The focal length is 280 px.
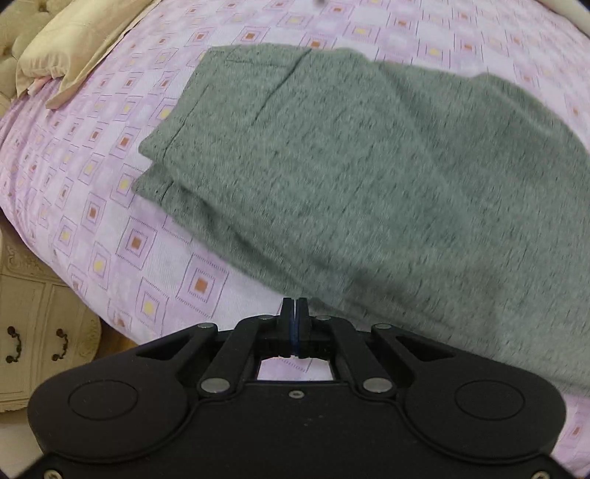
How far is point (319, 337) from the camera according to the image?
10.0 centimetres

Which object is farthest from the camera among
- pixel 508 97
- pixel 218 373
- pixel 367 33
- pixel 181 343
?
pixel 367 33

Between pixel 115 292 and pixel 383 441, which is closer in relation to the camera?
pixel 383 441

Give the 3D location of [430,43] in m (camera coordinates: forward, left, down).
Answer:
(0.211, -0.143, -0.210)

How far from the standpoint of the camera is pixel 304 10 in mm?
253

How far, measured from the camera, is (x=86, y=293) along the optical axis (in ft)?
0.74

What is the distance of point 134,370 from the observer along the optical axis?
0.06 meters

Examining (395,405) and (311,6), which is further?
(311,6)

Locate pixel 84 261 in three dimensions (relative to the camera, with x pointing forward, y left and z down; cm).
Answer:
(22.9, 22.2, 2.0)

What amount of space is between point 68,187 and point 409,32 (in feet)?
1.46

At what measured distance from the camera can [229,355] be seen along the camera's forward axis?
0.08 metres

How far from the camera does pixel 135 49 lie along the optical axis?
297 millimetres

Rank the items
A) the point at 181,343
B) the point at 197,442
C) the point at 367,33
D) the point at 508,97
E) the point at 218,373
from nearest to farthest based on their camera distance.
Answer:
the point at 197,442 → the point at 218,373 → the point at 181,343 → the point at 508,97 → the point at 367,33

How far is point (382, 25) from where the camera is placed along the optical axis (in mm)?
229

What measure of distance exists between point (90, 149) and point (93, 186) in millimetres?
66

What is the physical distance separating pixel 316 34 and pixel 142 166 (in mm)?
225

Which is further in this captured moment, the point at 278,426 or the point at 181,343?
the point at 181,343

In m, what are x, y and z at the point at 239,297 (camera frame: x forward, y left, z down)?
(0.187, 0.039, 0.038)

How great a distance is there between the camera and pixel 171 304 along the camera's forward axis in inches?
7.78

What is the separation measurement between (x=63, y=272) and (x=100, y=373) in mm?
281

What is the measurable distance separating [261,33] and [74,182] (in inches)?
11.35

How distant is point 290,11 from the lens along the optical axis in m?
0.25

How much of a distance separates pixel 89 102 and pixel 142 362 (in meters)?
0.43
